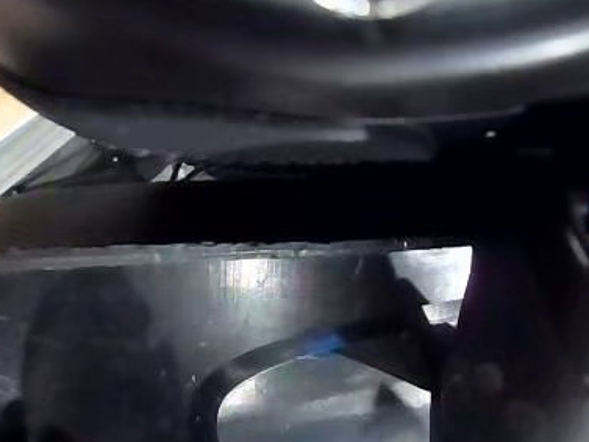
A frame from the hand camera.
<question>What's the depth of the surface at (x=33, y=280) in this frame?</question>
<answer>About 12.9 centimeters.</answer>
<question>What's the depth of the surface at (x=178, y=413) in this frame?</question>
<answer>About 16.0 centimeters.</answer>
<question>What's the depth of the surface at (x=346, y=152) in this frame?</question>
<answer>About 6.3 centimeters.</answer>
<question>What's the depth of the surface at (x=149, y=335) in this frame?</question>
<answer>About 14.6 centimeters.</answer>
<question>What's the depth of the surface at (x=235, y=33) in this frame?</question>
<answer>About 5.0 centimeters.</answer>
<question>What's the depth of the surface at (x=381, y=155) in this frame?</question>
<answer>About 6.3 centimeters.</answer>
